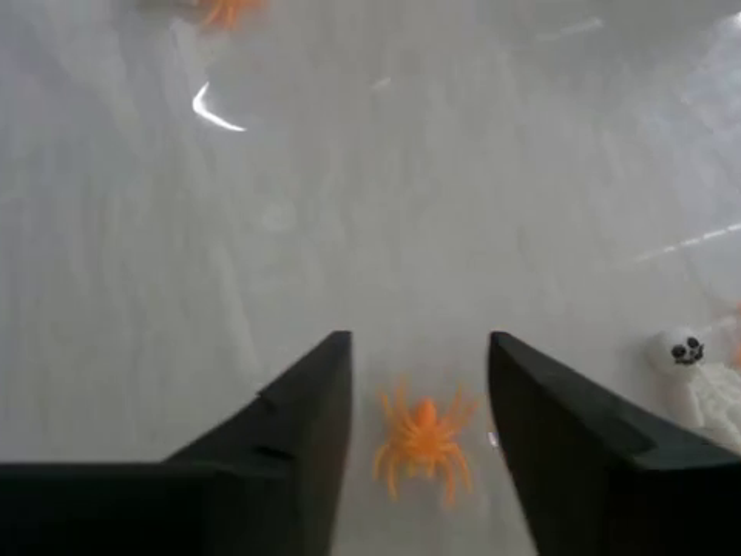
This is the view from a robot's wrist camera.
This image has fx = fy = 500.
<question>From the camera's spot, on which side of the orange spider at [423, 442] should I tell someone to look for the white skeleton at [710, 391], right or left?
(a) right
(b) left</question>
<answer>a</answer>
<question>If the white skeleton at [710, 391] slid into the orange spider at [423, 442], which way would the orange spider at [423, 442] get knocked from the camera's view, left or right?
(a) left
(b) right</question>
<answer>a</answer>
